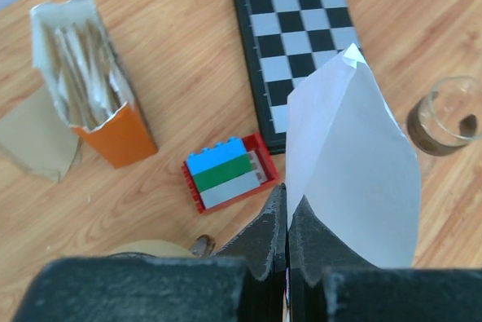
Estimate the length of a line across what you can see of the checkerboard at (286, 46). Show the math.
Physical span ≈ 15.9 cm
Edges: (245, 54), (355, 33)
Span in the image = √((355 − 245)² + (54 − 33)²) = 112 px
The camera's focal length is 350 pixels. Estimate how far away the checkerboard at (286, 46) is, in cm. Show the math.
Depth = focal length × physical span / span in the image = 350 × 15.9 / 112 = 49.7 cm
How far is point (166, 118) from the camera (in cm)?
45.8
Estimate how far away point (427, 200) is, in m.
0.468
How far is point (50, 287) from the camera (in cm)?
3.3
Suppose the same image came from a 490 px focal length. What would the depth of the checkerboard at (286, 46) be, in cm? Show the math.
Depth = focal length × physical span / span in the image = 490 × 15.9 / 112 = 69.6 cm
